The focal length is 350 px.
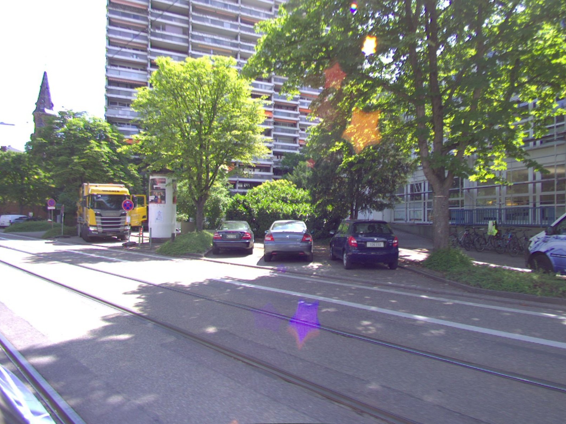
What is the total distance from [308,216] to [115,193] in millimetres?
12669

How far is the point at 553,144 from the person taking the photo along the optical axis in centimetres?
1625

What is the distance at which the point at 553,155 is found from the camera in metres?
16.2

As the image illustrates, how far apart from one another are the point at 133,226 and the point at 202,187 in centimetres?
750

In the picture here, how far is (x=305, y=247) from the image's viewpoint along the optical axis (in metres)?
11.8

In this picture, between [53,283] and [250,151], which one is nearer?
[53,283]

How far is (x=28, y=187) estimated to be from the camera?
50.0m

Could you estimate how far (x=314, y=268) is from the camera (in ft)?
37.4

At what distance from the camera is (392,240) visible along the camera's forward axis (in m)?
10.1

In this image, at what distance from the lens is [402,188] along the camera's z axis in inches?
651

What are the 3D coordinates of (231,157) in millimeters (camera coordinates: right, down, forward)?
(-3012, -3141, 21091)

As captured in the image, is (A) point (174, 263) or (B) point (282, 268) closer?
(B) point (282, 268)

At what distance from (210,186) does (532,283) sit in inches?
648

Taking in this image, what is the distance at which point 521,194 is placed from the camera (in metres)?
21.5

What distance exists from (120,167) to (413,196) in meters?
25.9

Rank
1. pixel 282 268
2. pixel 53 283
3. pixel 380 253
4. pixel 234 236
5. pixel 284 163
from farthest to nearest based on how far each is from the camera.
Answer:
pixel 284 163, pixel 234 236, pixel 282 268, pixel 380 253, pixel 53 283

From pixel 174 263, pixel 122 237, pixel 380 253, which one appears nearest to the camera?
pixel 380 253

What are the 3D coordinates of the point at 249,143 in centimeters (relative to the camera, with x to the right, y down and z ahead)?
(-186, -375, 1983)

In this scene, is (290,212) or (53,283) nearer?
(53,283)

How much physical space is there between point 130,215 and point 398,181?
17.0 m

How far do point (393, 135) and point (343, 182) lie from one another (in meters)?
3.41

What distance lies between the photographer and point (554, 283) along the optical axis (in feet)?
22.6

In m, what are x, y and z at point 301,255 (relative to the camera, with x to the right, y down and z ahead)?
(0.65, 1.43, 11.86)
